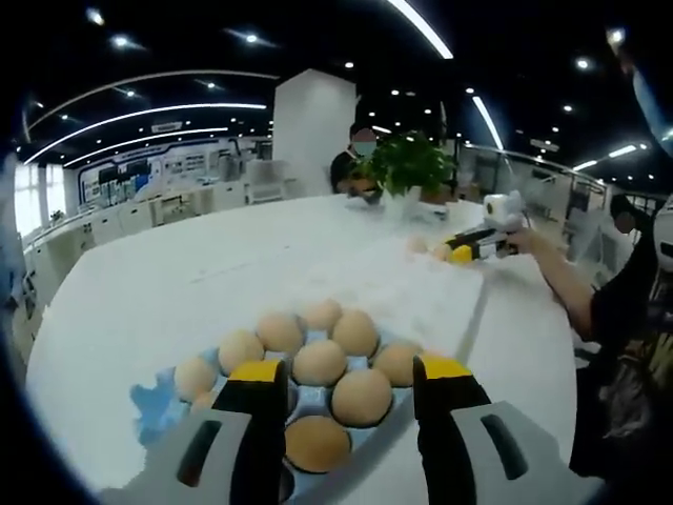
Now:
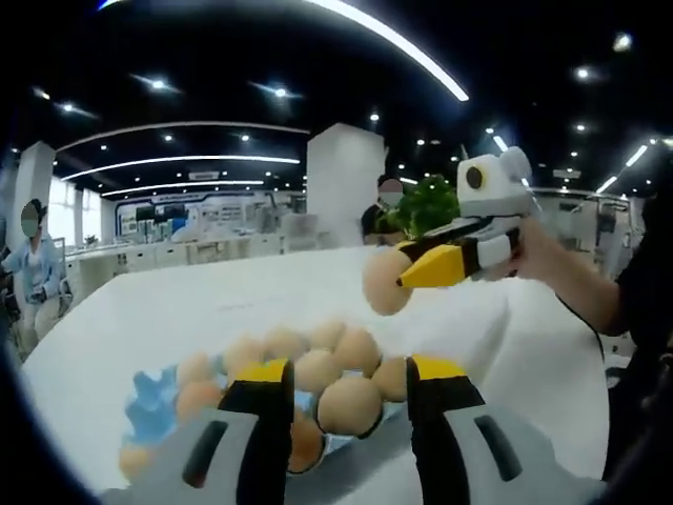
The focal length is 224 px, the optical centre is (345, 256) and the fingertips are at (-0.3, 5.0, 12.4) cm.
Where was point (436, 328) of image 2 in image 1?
[426, 308]
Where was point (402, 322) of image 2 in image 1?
[394, 302]
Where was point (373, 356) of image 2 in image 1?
[372, 337]
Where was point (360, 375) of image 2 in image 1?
[364, 361]
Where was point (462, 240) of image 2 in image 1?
[473, 244]
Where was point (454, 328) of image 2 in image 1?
[443, 304]
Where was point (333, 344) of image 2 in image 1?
[330, 326]
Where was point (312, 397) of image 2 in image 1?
[323, 390]
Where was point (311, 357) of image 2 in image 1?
[313, 348]
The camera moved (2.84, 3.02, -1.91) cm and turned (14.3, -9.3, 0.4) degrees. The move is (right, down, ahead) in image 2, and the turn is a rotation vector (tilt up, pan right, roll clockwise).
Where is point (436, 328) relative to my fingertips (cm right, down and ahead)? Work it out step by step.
Match in image 1: (426, 308)
Lens distortion: too large to triangulate
Depth by eye: about 25.1 cm
Right of the camera: about 11.4 cm
Down from the camera: about 8.9 cm
Offset = (right, down, depth) - fingertips = (11.4, 8.9, 25.1) - (-0.3, 5.0, 12.4) = (11.7, 3.9, 12.7) cm
Would closing now pinch that exact spot? no
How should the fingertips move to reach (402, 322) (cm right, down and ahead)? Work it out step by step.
Match in image 1: (394, 302)
Lens distortion: too large to triangulate
Depth by eye: about 27.8 cm
Right of the camera: about 7.5 cm
Down from the camera: about 8.6 cm
Offset = (right, down, depth) - fingertips = (7.5, 8.6, 27.8) - (-0.3, 5.0, 12.4) = (7.8, 3.6, 15.4) cm
Would closing now pinch that exact spot? no
